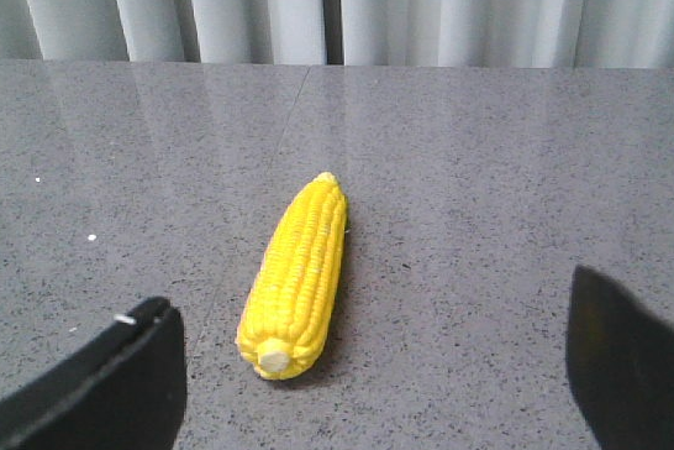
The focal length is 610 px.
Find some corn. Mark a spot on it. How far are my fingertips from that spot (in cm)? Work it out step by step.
Where the fingertips would meet: pixel (383, 337), depth ≈ 11.7 cm
Corn: pixel (282, 331), depth ≈ 31.3 cm
Forward = object depth - fingertip depth = 31.3 - 11.7 = 19.6 cm
Right of the fingertips ≈ -4.7 cm
Down from the fingertips ≈ 5.1 cm
Distance = √(forward² + right² + down²) = √(19.6² + (-4.7)² + 5.1²) = 20.8 cm
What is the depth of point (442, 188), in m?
0.502
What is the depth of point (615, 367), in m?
0.097
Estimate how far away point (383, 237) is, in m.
0.448
